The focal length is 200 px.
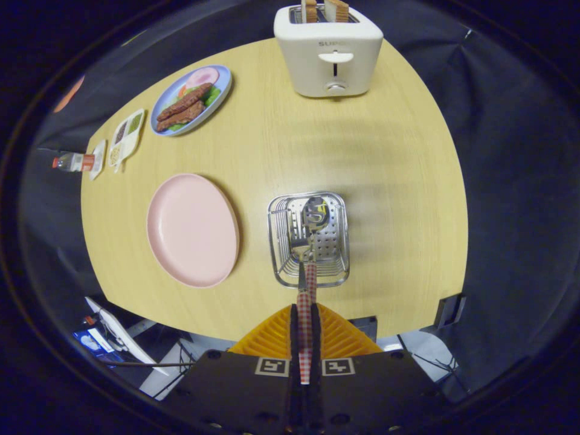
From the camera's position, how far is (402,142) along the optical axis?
0.24 meters

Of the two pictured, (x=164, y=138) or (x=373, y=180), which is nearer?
(x=373, y=180)

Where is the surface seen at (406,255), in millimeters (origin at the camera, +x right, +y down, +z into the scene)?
(178, 67, 257)

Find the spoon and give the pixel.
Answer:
(316, 212)

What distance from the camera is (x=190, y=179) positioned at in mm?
288

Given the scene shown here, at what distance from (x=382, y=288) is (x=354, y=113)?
32.8cm

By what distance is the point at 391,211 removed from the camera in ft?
0.84

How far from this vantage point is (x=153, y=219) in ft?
1.01

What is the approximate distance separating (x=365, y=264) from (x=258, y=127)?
0.30 meters

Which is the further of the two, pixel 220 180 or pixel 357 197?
pixel 220 180

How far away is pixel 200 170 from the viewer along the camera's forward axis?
310 mm

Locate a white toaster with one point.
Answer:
[328,54]

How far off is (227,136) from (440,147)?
0.36 metres

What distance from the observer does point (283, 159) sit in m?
0.28

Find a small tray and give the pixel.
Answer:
[126,136]

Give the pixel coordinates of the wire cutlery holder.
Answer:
[337, 265]

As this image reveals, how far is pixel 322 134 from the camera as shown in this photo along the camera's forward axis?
0.881 ft

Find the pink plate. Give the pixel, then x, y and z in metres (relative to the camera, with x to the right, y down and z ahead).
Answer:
[191,229], at (-0.175, 0.024, 0.313)

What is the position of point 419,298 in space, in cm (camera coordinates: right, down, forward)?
(22.1, 16.3, 25.4)

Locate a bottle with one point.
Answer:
(73,162)

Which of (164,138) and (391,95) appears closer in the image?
(391,95)

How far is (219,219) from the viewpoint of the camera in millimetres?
300

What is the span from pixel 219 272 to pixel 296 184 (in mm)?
206
